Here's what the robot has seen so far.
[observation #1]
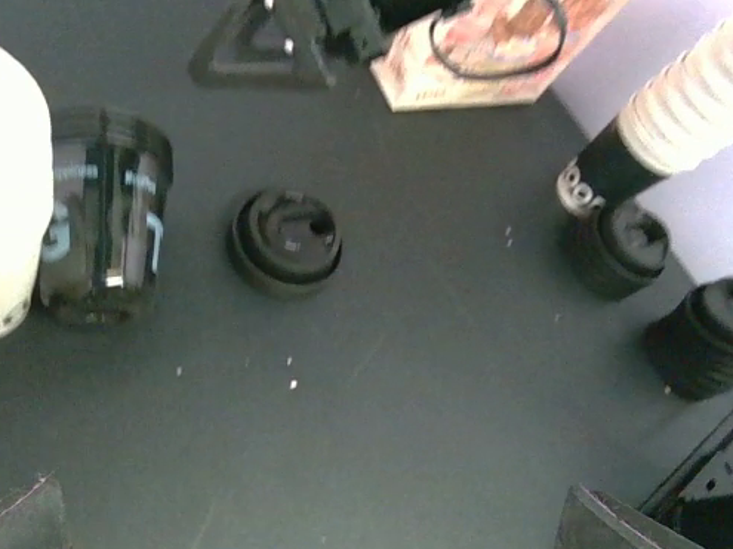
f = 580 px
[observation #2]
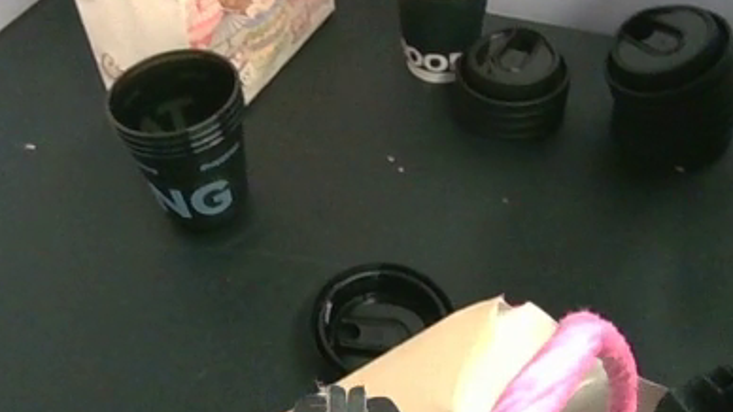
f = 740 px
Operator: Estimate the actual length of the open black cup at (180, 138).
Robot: 13.0 centimetres
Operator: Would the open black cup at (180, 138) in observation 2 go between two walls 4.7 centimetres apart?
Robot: no
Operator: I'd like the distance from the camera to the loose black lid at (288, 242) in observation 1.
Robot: 41.9 centimetres
